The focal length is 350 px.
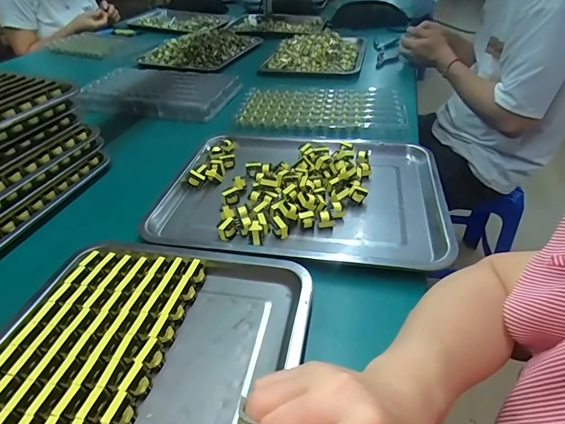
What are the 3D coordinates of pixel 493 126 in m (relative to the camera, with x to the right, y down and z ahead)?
(0.515, -0.208, 0.856)

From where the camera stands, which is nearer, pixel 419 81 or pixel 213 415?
pixel 213 415

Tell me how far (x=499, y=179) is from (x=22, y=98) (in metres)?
1.029

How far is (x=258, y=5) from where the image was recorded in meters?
1.545

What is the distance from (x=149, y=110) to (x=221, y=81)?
191 millimetres

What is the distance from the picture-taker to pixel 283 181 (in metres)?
0.503

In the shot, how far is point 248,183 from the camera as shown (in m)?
0.555

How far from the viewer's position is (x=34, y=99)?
47.6 cm

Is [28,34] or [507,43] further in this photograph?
[28,34]

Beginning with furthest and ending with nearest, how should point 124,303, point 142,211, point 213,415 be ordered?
point 142,211, point 124,303, point 213,415

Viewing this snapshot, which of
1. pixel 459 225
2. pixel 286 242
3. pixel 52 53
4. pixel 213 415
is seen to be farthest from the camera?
pixel 459 225

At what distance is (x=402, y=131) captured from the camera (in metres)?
0.641

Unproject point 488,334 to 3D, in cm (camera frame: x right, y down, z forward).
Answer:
(16.2, 9.6, 27.7)

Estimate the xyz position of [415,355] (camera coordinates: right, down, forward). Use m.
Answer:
(0.095, 0.101, 0.249)

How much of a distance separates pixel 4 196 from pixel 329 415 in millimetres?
501

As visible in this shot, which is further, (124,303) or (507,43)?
(507,43)

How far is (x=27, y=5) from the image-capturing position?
4.088 ft

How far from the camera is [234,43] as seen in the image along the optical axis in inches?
43.82

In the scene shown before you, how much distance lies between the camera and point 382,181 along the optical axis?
21.49 inches

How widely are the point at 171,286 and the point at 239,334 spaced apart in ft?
0.298

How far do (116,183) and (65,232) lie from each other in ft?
0.474

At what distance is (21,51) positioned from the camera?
1.298 metres

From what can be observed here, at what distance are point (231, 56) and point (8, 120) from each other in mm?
726
